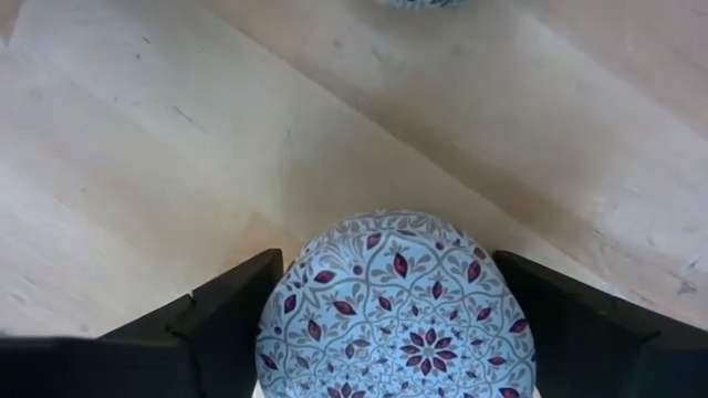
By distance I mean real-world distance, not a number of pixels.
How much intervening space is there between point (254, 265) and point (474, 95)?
0.07m

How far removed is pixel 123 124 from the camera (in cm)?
10.8

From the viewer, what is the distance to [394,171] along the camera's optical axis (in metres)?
0.10

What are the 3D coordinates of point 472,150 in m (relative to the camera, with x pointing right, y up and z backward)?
(0.031, 0.014, -0.097)

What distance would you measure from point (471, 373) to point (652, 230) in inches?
2.61

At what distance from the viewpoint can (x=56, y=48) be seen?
0.11m

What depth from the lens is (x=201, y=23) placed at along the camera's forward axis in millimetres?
99

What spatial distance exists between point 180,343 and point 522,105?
0.09 meters

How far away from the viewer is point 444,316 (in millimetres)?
74

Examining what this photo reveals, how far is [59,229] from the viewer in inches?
4.64

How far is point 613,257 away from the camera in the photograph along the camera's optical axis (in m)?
0.10

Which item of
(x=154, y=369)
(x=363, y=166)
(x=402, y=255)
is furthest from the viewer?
(x=363, y=166)

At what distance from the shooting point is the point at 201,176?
0.11 m

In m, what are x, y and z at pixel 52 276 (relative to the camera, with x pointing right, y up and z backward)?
(-0.105, -0.026, -0.122)

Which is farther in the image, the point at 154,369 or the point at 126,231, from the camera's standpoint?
the point at 126,231

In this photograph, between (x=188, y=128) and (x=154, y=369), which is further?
(x=188, y=128)

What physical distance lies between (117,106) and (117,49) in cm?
1.6

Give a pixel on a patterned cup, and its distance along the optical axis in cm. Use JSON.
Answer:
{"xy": [399, 331], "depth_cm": 7.4}
